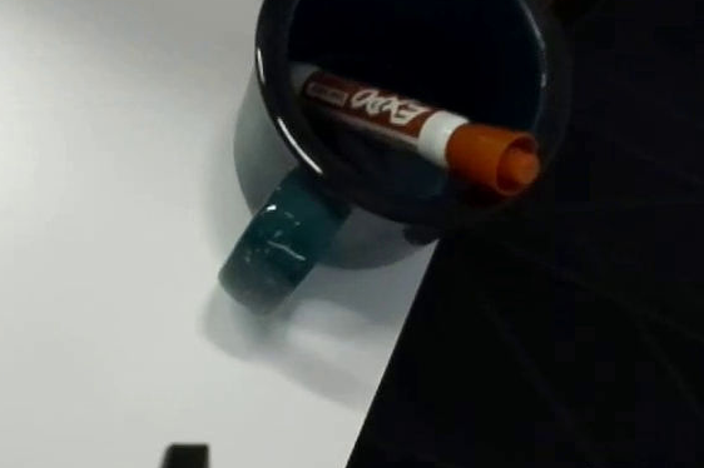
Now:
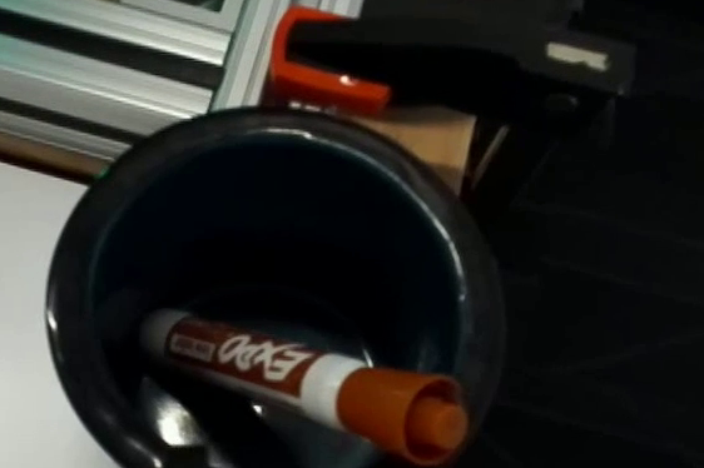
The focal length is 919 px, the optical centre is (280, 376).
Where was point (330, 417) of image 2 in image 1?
[438, 155]
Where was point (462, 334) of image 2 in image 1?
[537, 113]
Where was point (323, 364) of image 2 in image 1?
[439, 117]
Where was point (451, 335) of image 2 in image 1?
[528, 113]
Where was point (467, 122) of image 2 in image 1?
out of view
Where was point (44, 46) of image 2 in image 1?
out of view
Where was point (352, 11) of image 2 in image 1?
out of view
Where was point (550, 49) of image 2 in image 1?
out of view
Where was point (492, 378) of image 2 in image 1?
[552, 147]
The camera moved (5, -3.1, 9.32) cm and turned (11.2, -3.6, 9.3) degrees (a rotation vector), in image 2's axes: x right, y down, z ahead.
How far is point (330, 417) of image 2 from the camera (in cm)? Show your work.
Match in image 1: (438, 155)
Lens distortion: small
Corrected for the turn = (438, 155) rotated by (-11.2, 3.6, -9.3) degrees = (470, 310)
Disparity in x = 470 - 330 = 140 px
Pixels from centre = 470 - 280 = 190 px
Depth = (focal length · move right - pixels from centre · move ahead) / disparity = (919 · 5 - 190 · 9.32) / 140 = (4595 - 1770.8) / 140 = 2824.2 / 140 = 20.2 cm
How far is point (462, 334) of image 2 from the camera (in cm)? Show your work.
Match in image 1: (537, 113)
Lens distortion: small
Corrected for the turn = (537, 113) rotated by (-11.2, 3.6, -9.3) degrees = (558, 254)
Disparity in x = 558 - 462 = 96 px
Pixels from centre = 558 - 280 = 278 px
Depth = (focal length · move right - pixels from centre · move ahead) / disparity = (919 · 5 - 278 · 9.32) / 96 = (4595 - 2590.96) / 96 = 2004.04 / 96 = 20.9 cm
